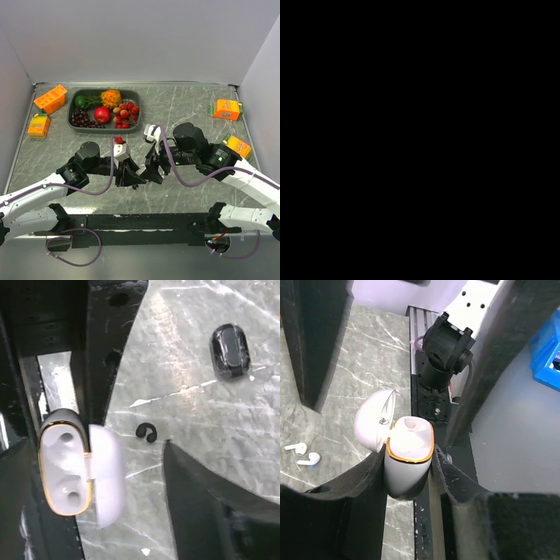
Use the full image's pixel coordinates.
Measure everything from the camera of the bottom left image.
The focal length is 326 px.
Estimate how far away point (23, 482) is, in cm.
13.8
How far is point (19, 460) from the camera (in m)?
0.131
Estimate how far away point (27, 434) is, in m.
0.159
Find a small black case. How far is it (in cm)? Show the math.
Pixel: (229, 350)
Edges: (225, 324), (234, 378)
Span in the image = sqrt((234 - 225)^2 + (378 - 324)^2) = 55 px
Real span ≈ 6.6 cm
Depth = focal length * real span / span in the image = 326 * 6.6 / 55 = 39.1 cm
